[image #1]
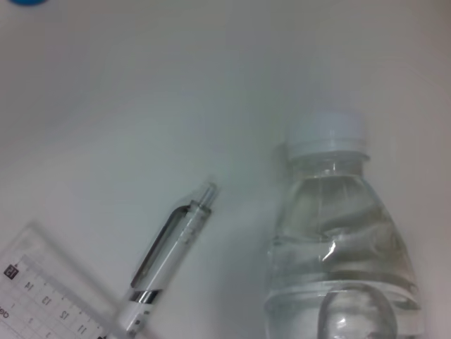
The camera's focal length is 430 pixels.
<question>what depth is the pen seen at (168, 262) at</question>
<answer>20.6 cm.</answer>
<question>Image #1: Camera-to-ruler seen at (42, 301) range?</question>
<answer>20.6 cm.</answer>
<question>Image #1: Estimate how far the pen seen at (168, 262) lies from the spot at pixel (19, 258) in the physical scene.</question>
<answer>7.3 cm.</answer>
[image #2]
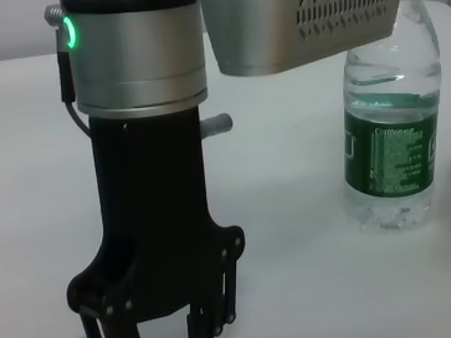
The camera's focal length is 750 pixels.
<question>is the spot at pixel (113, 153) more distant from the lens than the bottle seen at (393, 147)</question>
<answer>No.</answer>
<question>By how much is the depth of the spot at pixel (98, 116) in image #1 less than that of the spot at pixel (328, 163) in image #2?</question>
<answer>36.9 cm.</answer>
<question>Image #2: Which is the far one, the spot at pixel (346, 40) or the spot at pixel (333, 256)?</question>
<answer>The spot at pixel (333, 256).</answer>
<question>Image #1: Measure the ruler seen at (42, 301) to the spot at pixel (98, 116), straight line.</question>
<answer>9.4 cm.</answer>
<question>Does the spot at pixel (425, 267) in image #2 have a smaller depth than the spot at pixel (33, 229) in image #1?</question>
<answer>No.</answer>
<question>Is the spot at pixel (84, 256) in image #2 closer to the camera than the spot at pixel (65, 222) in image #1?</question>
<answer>No.</answer>
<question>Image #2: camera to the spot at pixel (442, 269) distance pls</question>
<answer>46.8 cm.</answer>
